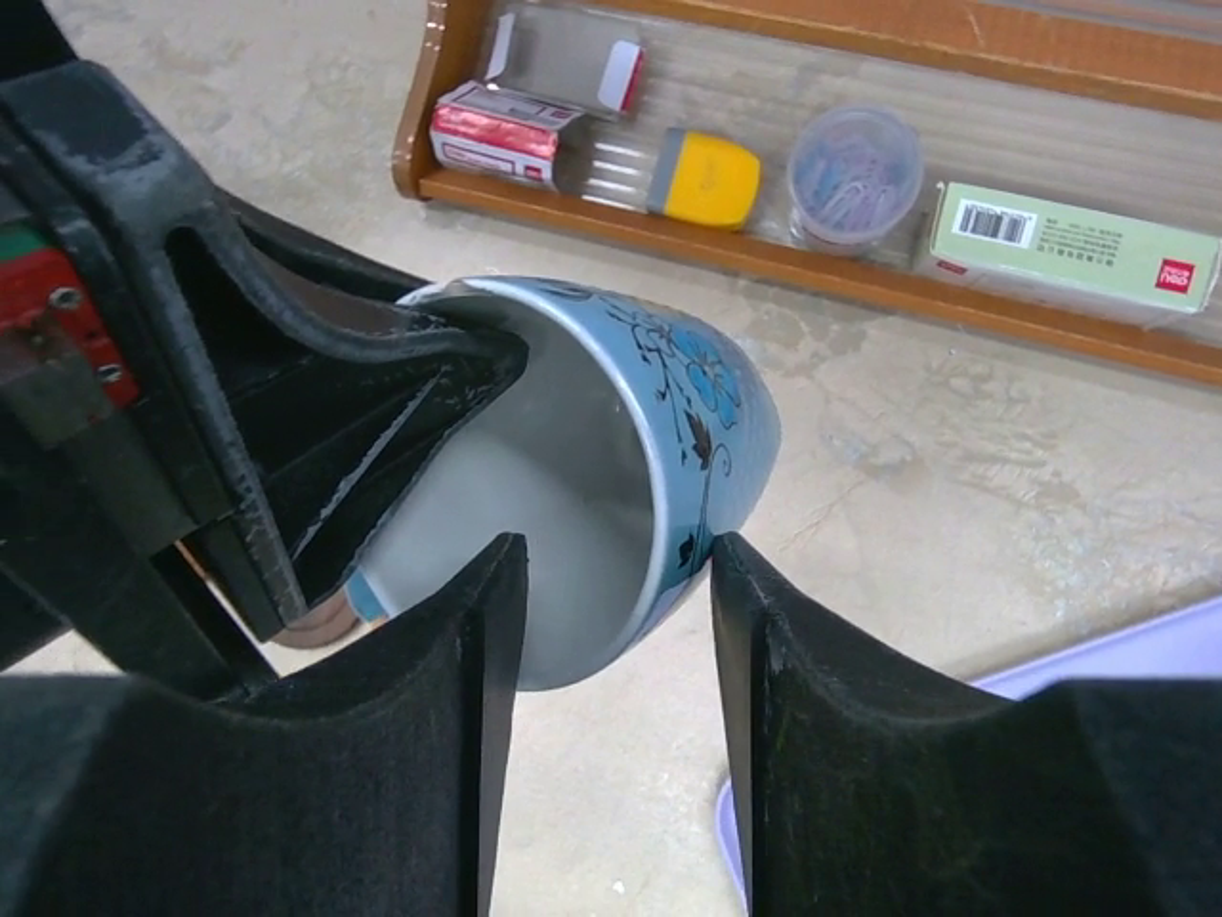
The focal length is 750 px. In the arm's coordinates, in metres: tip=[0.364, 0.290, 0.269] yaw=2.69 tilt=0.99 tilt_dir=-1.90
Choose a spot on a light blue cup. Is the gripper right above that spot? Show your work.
Light blue cup: pixel (554, 472)
Where the gripper would land: (650, 545)
Gap right in the image: about -0.027 m
Gap up in the image: about 0.019 m
Image right, in the arm's axes = (cos(yaw), sin(yaw)) = (cos(2.69), sin(2.69)) = (-0.900, 0.436)
Image up, in the arm's axes = (-sin(yaw), cos(yaw)) = (-0.436, -0.900)
Move = gap right * image right + gap up * image up = -0.027 * (-0.900, 0.436) + 0.019 * (-0.436, -0.900) = (0.016, -0.029) m
New position = tip + move = (0.364, 0.290) + (0.016, -0.029) = (0.380, 0.261) m
Length of the move = sqrt(0.016^2 + (-0.029)^2) = 0.033 m
Lined up (within 0.02 m)? 0.033 >= 0.02, so no
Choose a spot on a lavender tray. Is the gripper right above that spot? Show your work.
Lavender tray: pixel (1177, 644)
Where the gripper would land: (650, 545)
Gap right in the image: about 0.224 m
Gap up in the image: about -0.051 m
Image right, in the arm's axes = (cos(yaw), sin(yaw)) = (cos(2.69), sin(2.69)) = (-0.900, 0.436)
Image up, in the arm's axes = (-sin(yaw), cos(yaw)) = (-0.436, -0.900)
Move = gap right * image right + gap up * image up = 0.224 * (-0.900, 0.436) + (-0.051) * (-0.436, -0.900) = (-0.179, 0.144) m
New position = tip + move = (0.364, 0.290) + (-0.179, 0.144) = (0.185, 0.434) m
Length of the move = sqrt((-0.179)^2 + 0.144^2) = 0.230 m
Lined up (within 0.02 m)? 0.230 >= 0.02, so no
